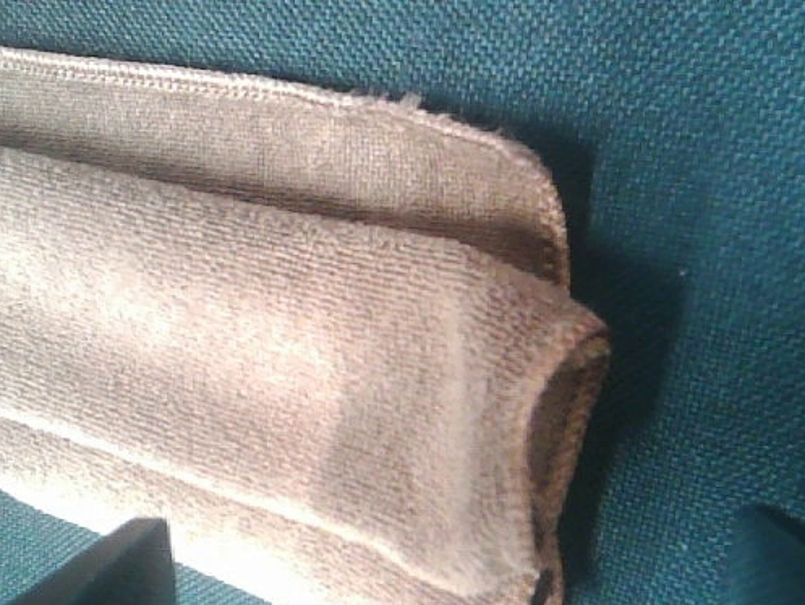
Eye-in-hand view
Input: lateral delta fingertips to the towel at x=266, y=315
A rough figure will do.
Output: Left: 0.03 m.
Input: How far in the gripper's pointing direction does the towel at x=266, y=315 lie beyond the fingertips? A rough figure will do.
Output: Approximately 0.04 m.
